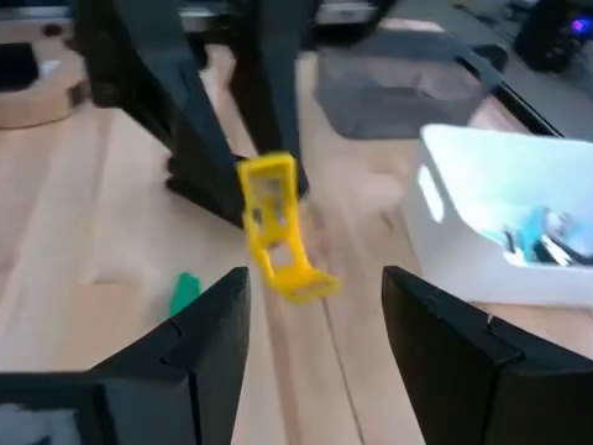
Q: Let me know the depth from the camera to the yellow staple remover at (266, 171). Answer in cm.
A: 13.0
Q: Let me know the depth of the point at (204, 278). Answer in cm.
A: 30.5
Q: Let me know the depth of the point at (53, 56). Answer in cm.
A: 43.7
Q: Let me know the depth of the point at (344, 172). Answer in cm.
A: 42.7
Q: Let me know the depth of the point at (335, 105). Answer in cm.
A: 46.7
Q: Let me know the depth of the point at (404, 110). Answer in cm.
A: 45.3
